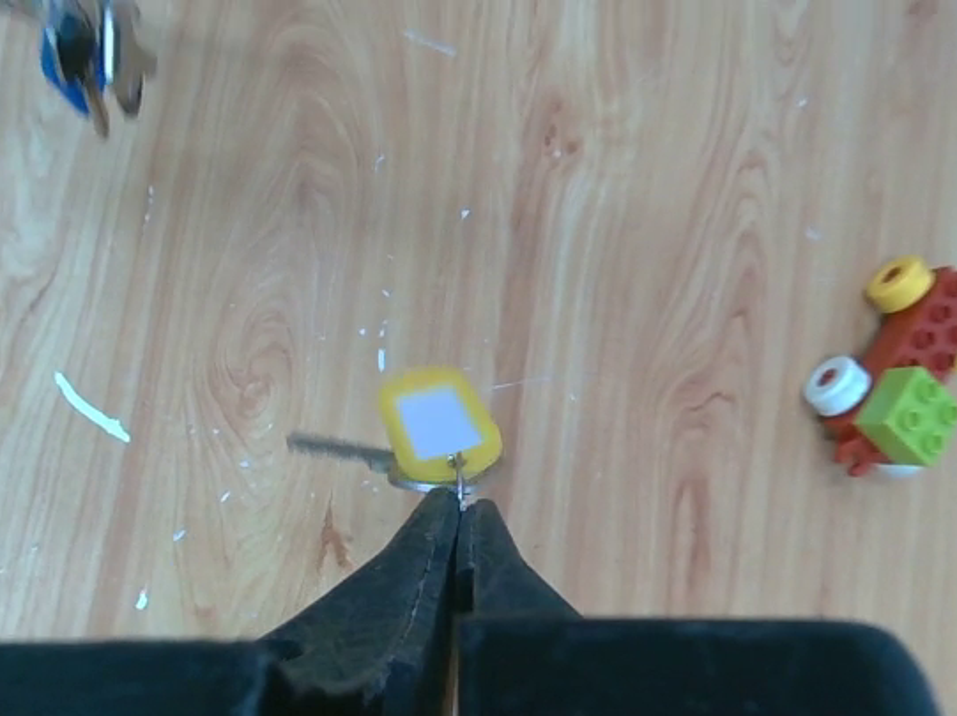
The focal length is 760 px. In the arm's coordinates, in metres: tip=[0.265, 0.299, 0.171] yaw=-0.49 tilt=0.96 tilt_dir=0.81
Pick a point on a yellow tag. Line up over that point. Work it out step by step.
Yellow tag: at (439, 423)
Where the gripper would land: (339, 479)
Offset right in the image ~ 0.000 m
Offset up in the image ~ 0.018 m
Image right, in the arm's axes = (cos(yaw), sin(yaw)) = (cos(-0.49), sin(-0.49)) = (0.882, -0.471)
Image up, in the arm's axes = (-sin(yaw), cos(yaw)) = (0.471, 0.882)
Move = offset right * image right + offset up * image up = 0.000 * (0.882, -0.471) + 0.018 * (0.471, 0.882) = (0.008, 0.016) m
New position = tip + move = (0.265, 0.299) + (0.008, 0.016) = (0.273, 0.315) m
Length of the move = sqrt(0.008**2 + 0.016**2) = 0.018 m
Lined up before the move (within 0.02 m)? 0.018 < 0.02, so yes
